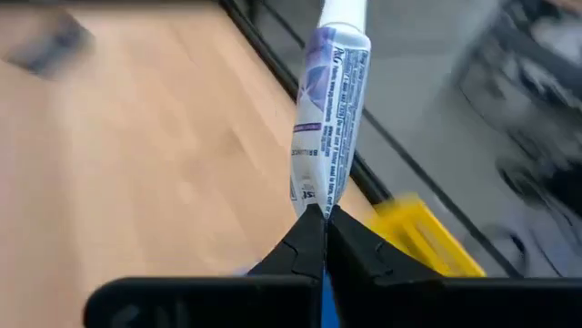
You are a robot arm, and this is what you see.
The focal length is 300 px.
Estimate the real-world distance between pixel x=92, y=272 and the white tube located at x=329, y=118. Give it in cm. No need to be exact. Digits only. 26
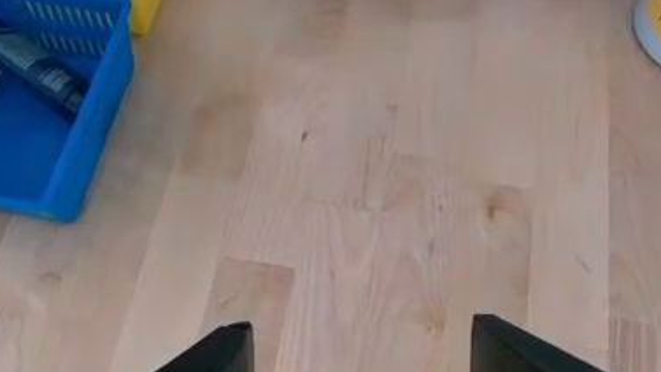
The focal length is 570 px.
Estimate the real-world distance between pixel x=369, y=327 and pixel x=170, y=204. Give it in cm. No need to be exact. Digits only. 15
